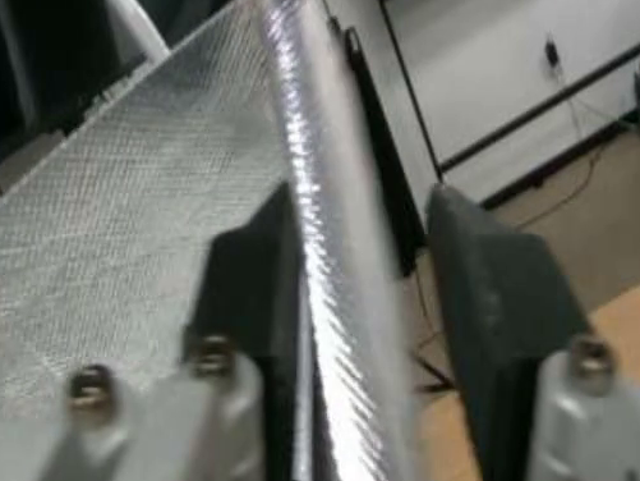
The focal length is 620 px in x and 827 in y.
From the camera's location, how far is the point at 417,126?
2.578 metres

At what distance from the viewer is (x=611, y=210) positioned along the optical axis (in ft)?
7.391

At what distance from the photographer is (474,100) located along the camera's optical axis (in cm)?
259.7

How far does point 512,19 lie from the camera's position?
2.517 meters

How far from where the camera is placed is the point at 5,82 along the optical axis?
86.4 centimetres

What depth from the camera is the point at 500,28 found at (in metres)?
2.525

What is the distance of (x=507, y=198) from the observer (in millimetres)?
2726

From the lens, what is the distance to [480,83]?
101.63 inches

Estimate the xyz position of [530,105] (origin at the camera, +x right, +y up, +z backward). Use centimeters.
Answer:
(88.8, 42.7, -260.5)

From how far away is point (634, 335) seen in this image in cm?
60.2

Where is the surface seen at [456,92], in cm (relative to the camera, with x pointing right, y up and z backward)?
(57.2, 46.5, -258.9)
